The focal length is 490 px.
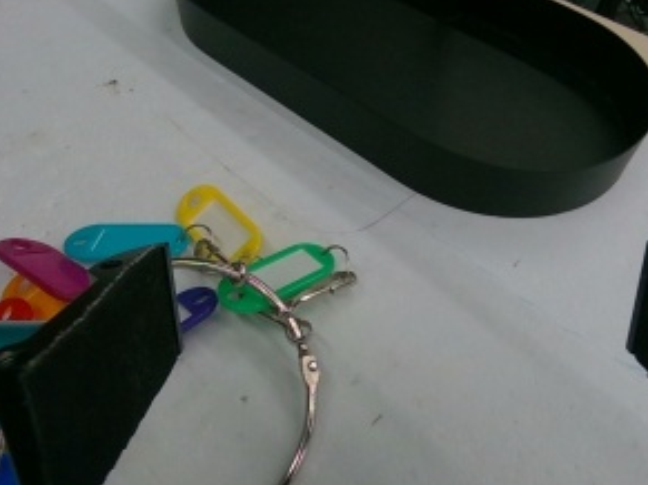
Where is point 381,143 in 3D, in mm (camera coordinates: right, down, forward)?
(27, -45, 220)

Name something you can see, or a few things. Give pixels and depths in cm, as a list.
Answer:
- glossy plastic key tags [228,228]: 20.4 cm

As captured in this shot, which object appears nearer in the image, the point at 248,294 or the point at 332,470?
the point at 332,470

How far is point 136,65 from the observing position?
27.5 centimetres

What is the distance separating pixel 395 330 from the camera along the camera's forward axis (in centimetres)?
18.0

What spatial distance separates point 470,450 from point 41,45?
30.6 centimetres

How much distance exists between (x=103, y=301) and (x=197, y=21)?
0.797 feet

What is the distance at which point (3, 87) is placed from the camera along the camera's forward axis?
0.26 m

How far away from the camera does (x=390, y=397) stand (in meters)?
0.17

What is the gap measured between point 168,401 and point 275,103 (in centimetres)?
16.1

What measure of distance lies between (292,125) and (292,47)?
0.229ft

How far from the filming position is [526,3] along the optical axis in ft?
0.93

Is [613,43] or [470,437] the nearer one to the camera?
[470,437]

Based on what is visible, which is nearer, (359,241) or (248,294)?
(248,294)

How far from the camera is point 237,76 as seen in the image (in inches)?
10.71

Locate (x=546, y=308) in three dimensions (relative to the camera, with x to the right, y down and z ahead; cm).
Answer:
(8.8, 2.6, 18.6)

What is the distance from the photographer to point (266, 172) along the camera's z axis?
0.23 meters

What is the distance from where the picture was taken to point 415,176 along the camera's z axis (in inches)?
8.56
